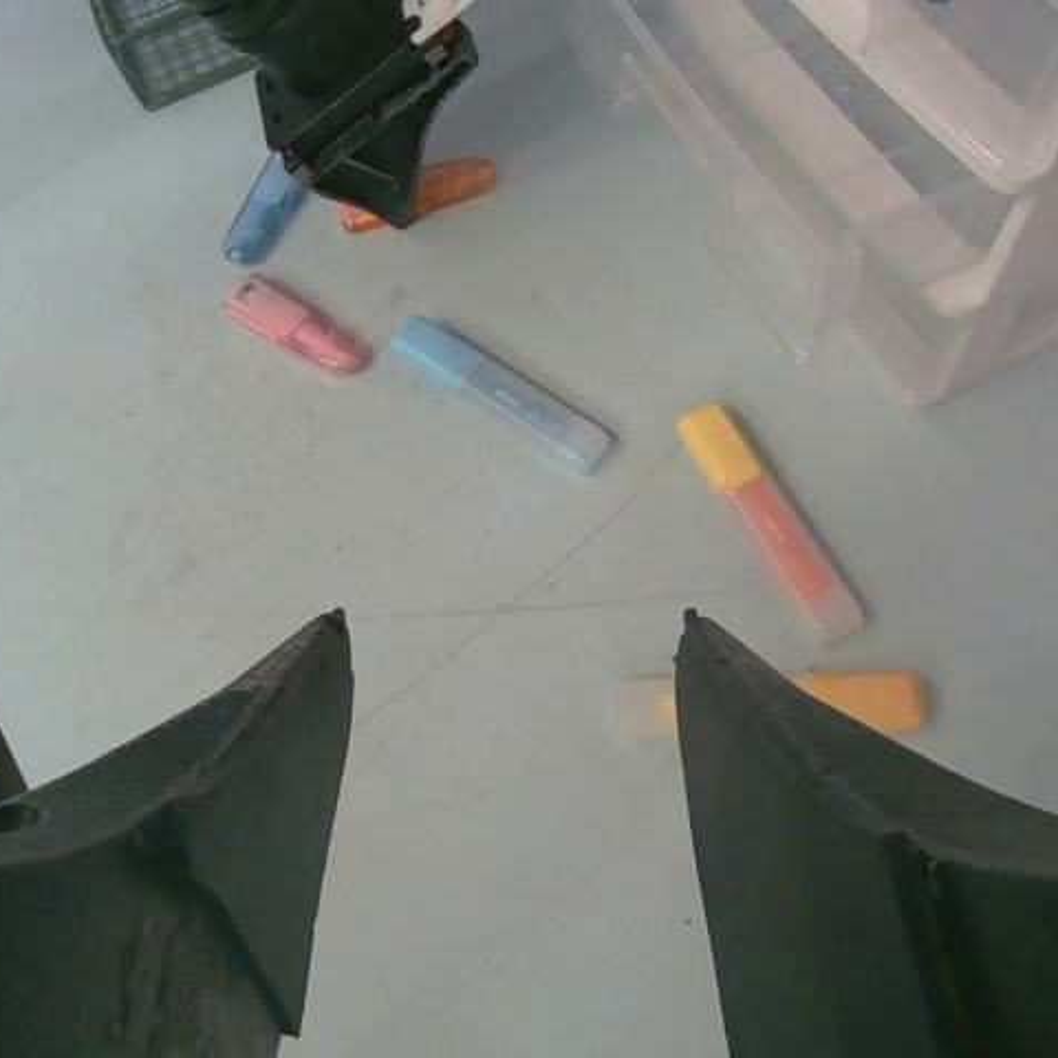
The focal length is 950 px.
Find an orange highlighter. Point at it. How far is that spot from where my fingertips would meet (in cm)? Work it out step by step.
Where the fingertips would meet: pixel (511, 637), depth: about 14.9 cm
Orange highlighter: pixel (737, 474), depth: about 40.3 cm
Ahead = object depth - fingertip depth = 40.3 - 14.9 = 25.4 cm
Right of the fingertips: about 9.3 cm
Down from the fingertips: about -4.0 cm
Total distance = sqrt(ahead^2 + right^2 + down^2) = sqrt(25.4^2 + 9.3^2 + (-4.0)^2) = 27.3 cm
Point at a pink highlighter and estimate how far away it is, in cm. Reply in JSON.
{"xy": [270, 309], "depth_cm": 48.0}
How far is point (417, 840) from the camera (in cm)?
37.3
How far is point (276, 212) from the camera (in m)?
0.514
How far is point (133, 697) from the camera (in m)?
0.416
